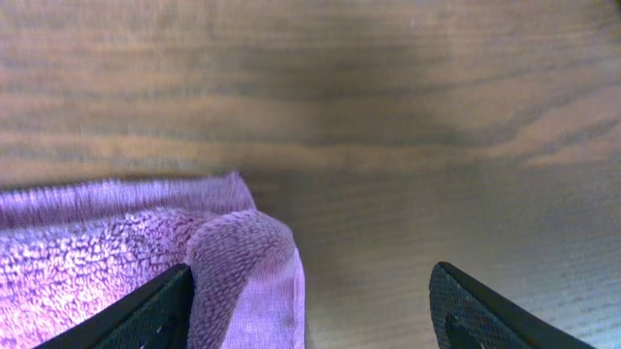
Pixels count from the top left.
gripper tip distance to the violet-purple microfibre cloth at (95, 237) (cm):
10.2
